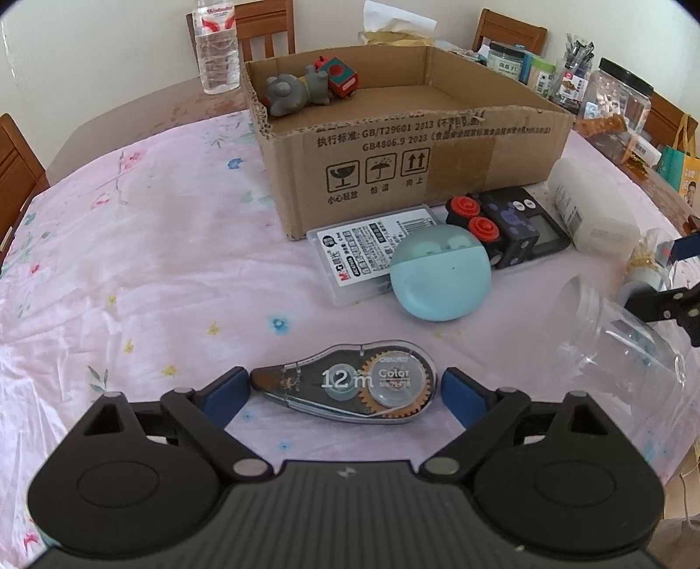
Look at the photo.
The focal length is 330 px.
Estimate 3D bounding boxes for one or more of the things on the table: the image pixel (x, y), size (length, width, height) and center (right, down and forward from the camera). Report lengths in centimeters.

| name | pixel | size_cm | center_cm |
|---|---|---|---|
| light blue round case | [439, 273] | [5.3, 4.3, 3.1] | [4.8, -0.2, 16.8] |

